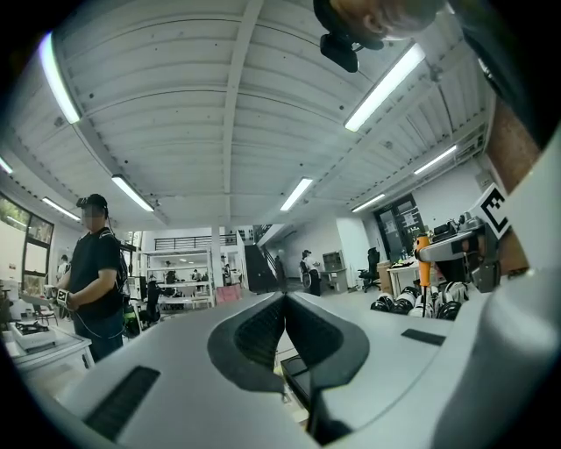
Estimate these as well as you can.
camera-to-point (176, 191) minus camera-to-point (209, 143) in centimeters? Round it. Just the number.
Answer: 78
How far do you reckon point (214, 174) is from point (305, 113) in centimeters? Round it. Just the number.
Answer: 184
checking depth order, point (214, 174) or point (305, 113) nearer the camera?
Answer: point (305, 113)
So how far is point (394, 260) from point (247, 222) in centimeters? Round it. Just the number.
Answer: 407
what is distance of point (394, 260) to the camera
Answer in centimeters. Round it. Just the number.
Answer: 206
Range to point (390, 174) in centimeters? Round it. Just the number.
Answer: 295
